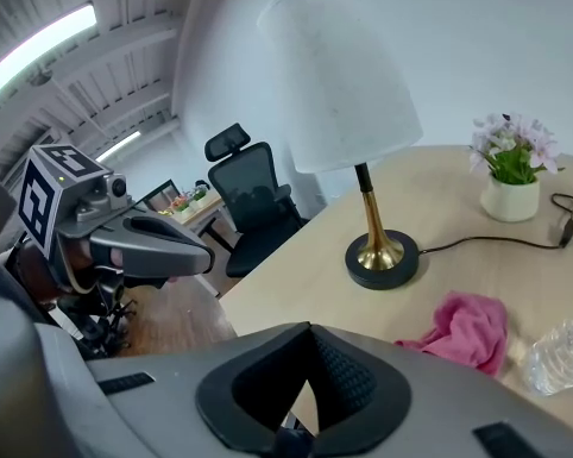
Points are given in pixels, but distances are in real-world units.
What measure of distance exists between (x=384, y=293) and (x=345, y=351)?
0.22 meters

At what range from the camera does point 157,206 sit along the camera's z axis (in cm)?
321.2

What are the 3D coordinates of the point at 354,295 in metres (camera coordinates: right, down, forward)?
(0.110, 0.110, 0.266)

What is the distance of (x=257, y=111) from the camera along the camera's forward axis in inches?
55.77

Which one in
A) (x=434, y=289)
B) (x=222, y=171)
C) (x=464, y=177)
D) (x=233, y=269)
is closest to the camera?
(x=434, y=289)

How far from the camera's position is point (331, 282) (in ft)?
1.02

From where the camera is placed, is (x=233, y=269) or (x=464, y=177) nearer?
(x=464, y=177)

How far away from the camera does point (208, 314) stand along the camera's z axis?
140.2cm

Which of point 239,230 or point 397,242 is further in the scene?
point 239,230

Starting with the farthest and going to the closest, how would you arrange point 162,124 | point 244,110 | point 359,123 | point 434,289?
1. point 162,124
2. point 244,110
3. point 434,289
4. point 359,123

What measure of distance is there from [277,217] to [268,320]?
1.05m

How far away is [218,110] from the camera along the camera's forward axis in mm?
1864

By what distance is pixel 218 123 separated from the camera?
2.04 meters

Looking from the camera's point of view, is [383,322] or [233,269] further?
[233,269]

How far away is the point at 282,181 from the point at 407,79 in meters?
1.37

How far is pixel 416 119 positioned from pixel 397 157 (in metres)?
0.67

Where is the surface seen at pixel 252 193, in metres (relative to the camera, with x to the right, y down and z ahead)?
(-0.244, -0.254, 1.270)

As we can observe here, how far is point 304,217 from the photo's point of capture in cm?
184.0

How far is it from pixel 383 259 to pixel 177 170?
13.436 feet

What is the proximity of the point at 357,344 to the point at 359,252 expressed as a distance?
0.25 m

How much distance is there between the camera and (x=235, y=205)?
1.30m

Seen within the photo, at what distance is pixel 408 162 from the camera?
573 mm

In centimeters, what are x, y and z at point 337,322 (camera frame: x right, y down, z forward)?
(7.4, 14.3, 24.3)
